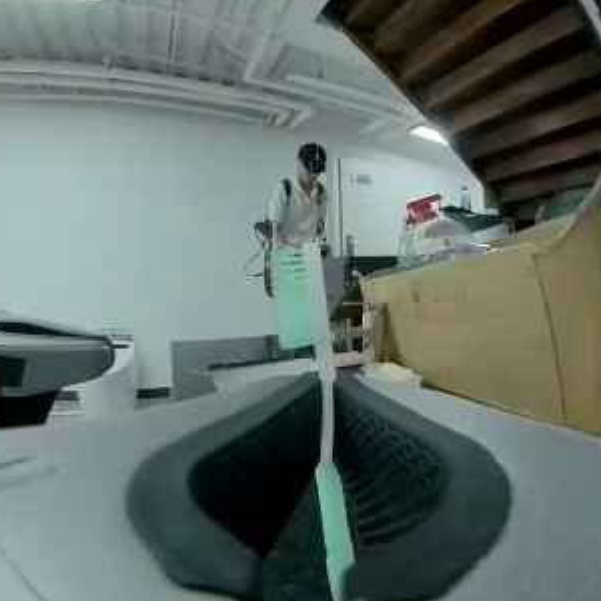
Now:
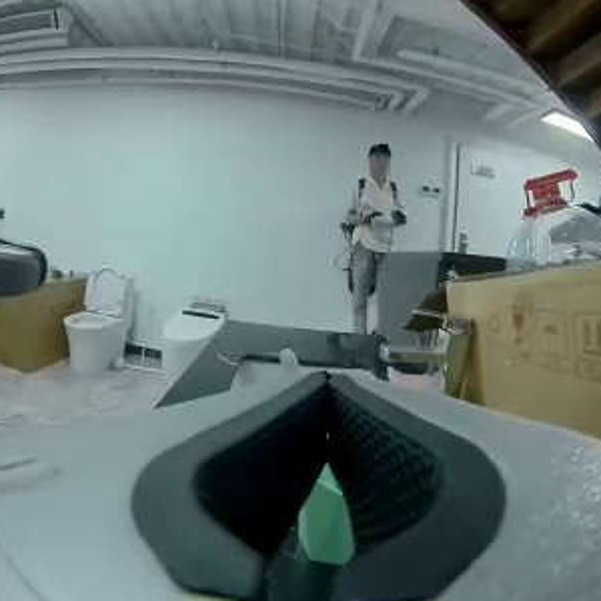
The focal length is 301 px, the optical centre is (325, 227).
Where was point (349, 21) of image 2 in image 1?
[241, 45]
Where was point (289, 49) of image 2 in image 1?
[178, 67]
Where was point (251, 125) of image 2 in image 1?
[141, 144]
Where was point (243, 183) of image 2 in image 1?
[136, 204]
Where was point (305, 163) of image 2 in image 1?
[198, 181]
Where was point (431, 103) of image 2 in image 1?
[314, 120]
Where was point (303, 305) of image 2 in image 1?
[210, 321]
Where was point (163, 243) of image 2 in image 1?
[56, 276]
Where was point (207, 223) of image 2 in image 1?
[102, 249]
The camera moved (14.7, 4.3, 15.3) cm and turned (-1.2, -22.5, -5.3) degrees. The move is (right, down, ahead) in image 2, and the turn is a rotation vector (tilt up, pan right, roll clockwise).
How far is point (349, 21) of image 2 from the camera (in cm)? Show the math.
Same point in image 1: (241, 45)
Lens distortion: too large to triangulate
Depth by eye ≈ 199.8 cm
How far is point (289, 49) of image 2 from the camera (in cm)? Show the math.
Same point in image 1: (178, 67)
Lens distortion: too large to triangulate
Depth by eye ≈ 236.6 cm
